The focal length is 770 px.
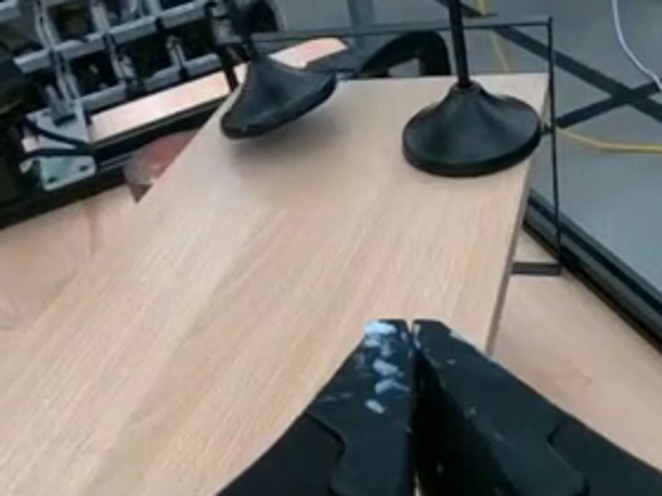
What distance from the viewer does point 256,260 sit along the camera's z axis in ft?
1.108

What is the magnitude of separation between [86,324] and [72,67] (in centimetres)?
231.8

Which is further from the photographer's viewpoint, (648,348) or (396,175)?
(648,348)

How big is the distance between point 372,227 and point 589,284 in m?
0.212

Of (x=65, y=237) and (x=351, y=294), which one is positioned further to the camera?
(x=65, y=237)

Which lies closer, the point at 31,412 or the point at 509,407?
the point at 509,407

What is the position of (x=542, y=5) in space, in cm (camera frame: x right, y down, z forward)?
(91.5, -104.8, 326.2)

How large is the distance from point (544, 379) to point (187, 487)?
0.257 m

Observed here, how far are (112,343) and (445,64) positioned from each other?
0.572 meters

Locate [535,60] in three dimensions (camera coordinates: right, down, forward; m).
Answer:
(0.767, -0.706, 2.841)

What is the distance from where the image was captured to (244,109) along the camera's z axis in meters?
0.427

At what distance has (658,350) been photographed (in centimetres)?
43.8

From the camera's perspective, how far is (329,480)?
6.2 cm

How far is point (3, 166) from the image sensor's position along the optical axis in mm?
701

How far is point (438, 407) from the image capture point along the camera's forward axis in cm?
8.1

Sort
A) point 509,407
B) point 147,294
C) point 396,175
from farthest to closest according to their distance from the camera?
point 396,175
point 147,294
point 509,407

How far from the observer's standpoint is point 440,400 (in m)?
0.081

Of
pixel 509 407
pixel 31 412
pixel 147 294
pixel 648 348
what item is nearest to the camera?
pixel 509 407

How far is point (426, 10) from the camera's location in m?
3.442

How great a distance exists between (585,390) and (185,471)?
25.7cm

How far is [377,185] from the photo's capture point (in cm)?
36.6

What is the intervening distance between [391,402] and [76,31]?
2583mm

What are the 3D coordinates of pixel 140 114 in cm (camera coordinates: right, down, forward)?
(-21.4, -15.0, 85.4)
